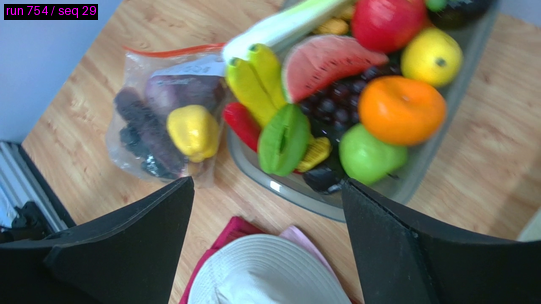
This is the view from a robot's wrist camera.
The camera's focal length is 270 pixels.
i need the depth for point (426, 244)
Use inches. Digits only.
2.7
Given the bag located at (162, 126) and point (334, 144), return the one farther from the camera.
bag located at (162, 126)
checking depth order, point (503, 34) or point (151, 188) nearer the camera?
point (503, 34)
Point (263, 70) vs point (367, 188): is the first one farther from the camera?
Yes
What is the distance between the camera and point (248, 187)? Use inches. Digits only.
17.4
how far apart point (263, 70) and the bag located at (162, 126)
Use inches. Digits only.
8.0
